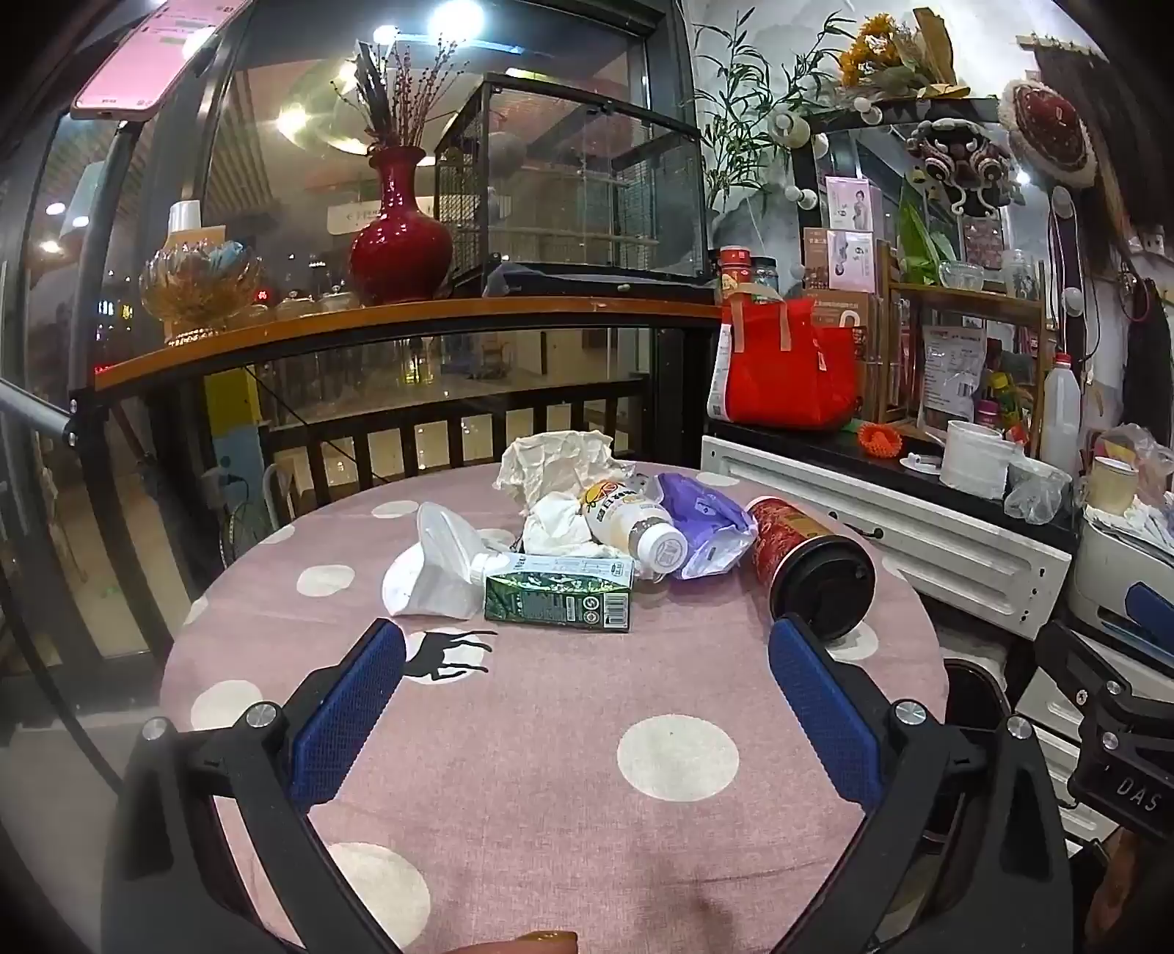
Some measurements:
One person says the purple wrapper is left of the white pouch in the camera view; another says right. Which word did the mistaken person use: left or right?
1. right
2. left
2.
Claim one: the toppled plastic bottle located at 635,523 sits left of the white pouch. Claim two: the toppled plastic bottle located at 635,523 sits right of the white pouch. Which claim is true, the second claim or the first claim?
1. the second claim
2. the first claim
1.
